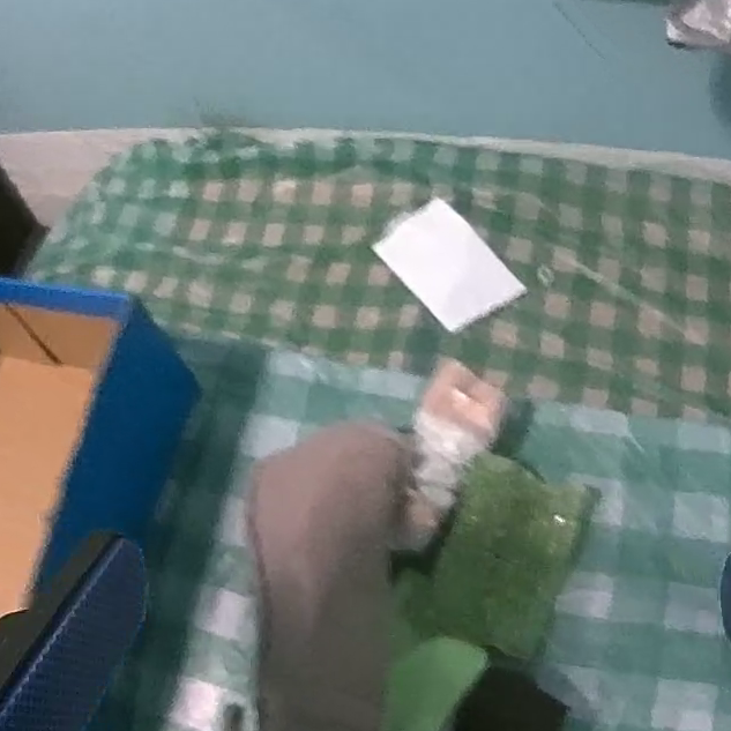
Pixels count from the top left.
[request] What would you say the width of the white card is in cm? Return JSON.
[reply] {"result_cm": 11.8}
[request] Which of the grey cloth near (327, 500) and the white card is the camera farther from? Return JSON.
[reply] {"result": "white card"}
